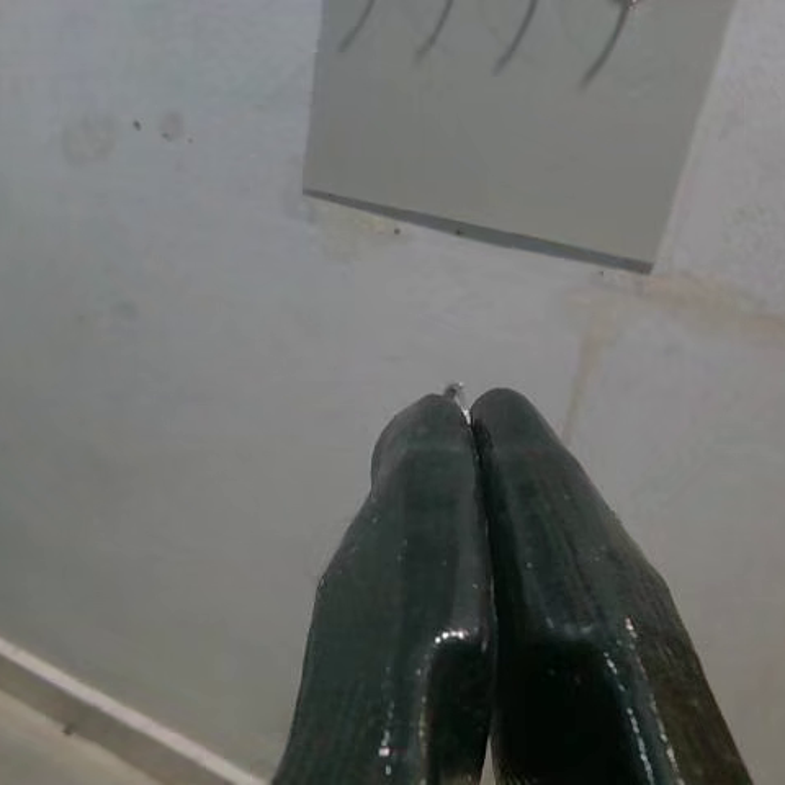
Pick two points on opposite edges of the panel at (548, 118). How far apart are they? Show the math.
Actual size: about 29.2 cm
Opposite edges: (313, 87), (692, 137)
Size in the image = sqrt((692 - 313)^2 + (137 - 87)^2) = 382 px
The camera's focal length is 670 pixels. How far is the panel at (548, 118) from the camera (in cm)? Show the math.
Distance = focal length * actual size / size in the image = 670 * 29.2 / 382 = 51.2 cm
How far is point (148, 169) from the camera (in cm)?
62.8
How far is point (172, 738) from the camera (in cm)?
86.0
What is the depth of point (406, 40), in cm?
49.5
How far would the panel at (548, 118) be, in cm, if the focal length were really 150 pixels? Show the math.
Distance = focal length * actual size / size in the image = 150 * 29.2 / 382 = 11.5 cm
